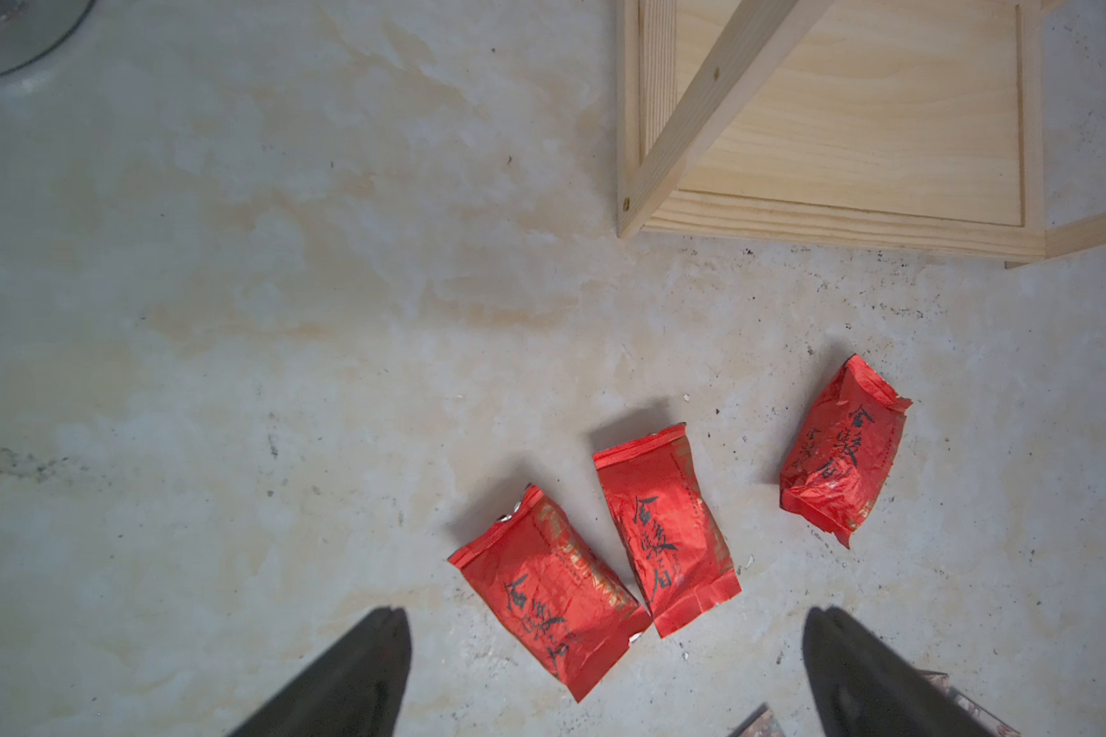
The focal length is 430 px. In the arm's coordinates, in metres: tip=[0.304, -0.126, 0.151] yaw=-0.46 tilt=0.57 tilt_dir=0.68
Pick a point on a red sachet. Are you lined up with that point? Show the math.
Red sachet: at (670, 534)
Going straight down, the gripper lands at: (532, 497)
Offset right in the picture ~ 0.073 m
Offset up in the picture ~ -0.022 m
Picture right, in the arm's axes = (cos(yaw), sin(yaw)) = (cos(-0.46), sin(-0.46)) = (0.896, -0.444)
Picture up, in the arm's axes = (-sin(yaw), cos(yaw)) = (0.444, 0.896)
Move = offset right * picture right + offset up * picture up = 0.073 * (0.896, -0.444) + (-0.022) * (0.444, 0.896) = (0.056, -0.052) m
Target = tip + move = (0.304, -0.126) + (0.056, -0.052) = (0.360, -0.178) m
Distance to move = sqrt(0.056**2 + (-0.052)**2) = 0.076 m
Lined up (within 0.02 m)? 0.076 >= 0.02, so no
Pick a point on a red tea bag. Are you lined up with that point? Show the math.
Red tea bag: at (560, 600)
Going straight down, the gripper lands at: (532, 497)
Offset right in the picture ~ 0.014 m
Offset up in the picture ~ -0.046 m
Picture right, in the arm's axes = (cos(yaw), sin(yaw)) = (cos(-0.46), sin(-0.46)) = (0.896, -0.444)
Picture up, in the arm's axes = (-sin(yaw), cos(yaw)) = (0.444, 0.896)
Move = offset right * picture right + offset up * picture up = 0.014 * (0.896, -0.444) + (-0.046) * (0.444, 0.896) = (-0.008, -0.047) m
Target = tip + move = (0.304, -0.126) + (-0.008, -0.047) = (0.296, -0.173) m
Distance to move = sqrt((-0.008)**2 + (-0.047)**2) = 0.048 m
Lined up (within 0.02 m)? 0.048 >= 0.02, so no
